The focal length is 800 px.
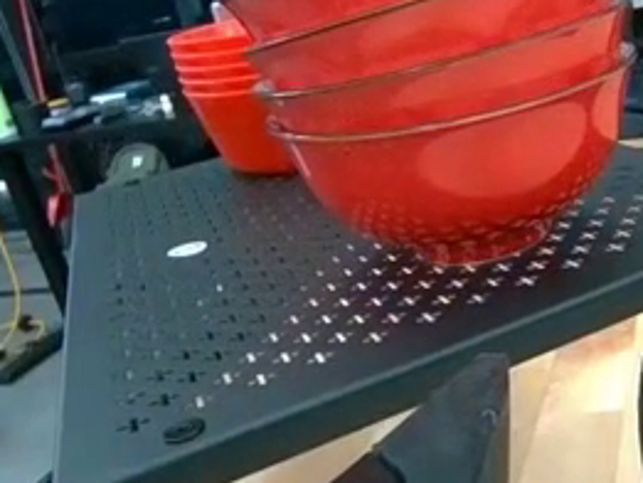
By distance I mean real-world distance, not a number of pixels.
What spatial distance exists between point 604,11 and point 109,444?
6.82 inches

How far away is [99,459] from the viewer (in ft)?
0.663

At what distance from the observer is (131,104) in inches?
111.35

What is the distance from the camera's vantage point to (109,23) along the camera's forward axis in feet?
13.084

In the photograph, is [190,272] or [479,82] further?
[190,272]

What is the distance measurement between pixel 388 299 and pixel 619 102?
9.5 cm

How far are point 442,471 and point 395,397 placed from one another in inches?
5.46

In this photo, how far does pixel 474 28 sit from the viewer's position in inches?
8.04

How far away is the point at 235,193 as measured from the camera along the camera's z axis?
16.60 inches

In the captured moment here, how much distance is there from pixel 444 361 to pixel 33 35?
13.088 ft

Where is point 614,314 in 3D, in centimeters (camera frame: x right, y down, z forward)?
(8.3, 2.1, 21.6)

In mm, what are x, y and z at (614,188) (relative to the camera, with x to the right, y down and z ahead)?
(109, -20, 284)

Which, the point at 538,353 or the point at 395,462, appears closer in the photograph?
the point at 395,462

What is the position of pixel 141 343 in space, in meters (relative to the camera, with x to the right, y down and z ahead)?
(-0.053, 0.031, 0.263)

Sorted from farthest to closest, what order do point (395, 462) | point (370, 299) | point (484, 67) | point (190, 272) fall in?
point (190, 272), point (370, 299), point (484, 67), point (395, 462)

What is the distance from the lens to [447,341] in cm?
21.2

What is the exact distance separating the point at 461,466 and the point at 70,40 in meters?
4.211

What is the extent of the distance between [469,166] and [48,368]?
3.116 metres

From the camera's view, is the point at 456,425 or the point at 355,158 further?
the point at 355,158

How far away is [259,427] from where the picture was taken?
198 millimetres

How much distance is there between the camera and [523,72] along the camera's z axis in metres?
0.209

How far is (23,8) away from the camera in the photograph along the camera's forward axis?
3919mm

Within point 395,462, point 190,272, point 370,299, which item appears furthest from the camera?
point 190,272
